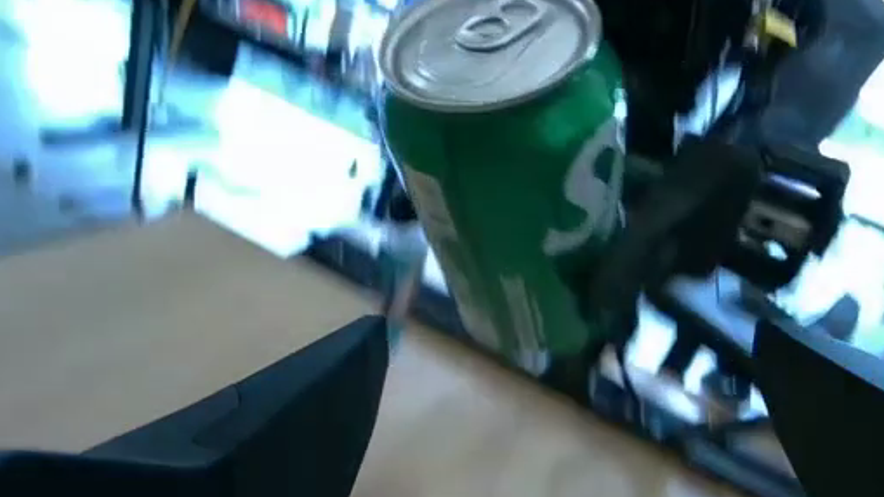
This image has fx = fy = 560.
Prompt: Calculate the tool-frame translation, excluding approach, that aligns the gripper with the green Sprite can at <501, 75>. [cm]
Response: left by 1.3 / up by 4.8

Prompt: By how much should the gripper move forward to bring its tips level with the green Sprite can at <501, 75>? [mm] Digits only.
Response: 25

